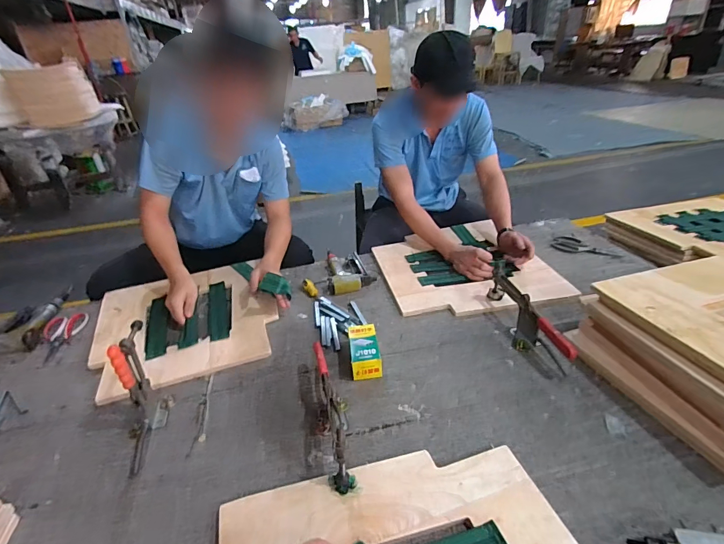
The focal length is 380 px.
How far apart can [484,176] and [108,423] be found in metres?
1.248

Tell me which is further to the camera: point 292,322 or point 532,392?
point 292,322

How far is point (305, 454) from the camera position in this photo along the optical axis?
2.242 feet

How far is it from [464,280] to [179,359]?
2.548 feet

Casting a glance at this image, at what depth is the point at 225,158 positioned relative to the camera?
1.196 metres

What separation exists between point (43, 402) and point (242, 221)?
0.741 m

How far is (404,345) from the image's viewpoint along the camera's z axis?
2.960 feet

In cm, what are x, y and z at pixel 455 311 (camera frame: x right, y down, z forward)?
(24.0, 10.1, 98.4)

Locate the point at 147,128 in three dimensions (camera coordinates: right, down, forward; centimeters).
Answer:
(-57.5, -38.6, 103.2)

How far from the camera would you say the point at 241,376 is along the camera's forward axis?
0.858 m

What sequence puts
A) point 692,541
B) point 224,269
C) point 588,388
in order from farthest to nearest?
point 224,269, point 588,388, point 692,541

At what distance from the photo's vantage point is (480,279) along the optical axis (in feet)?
3.592

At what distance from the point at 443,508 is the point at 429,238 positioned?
0.798 meters

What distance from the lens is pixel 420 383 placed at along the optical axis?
31.50 inches

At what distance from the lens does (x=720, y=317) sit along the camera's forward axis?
68.5cm

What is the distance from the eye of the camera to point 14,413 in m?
0.804

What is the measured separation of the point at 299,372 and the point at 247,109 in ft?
2.649

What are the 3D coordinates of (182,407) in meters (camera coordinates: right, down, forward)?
(-0.370, 0.278, 0.791)

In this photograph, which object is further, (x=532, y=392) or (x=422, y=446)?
(x=532, y=392)

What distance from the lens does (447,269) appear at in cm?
116.2

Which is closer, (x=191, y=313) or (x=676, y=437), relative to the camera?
(x=676, y=437)

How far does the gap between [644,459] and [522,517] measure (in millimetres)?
250

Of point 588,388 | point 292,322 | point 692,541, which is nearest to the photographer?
point 692,541
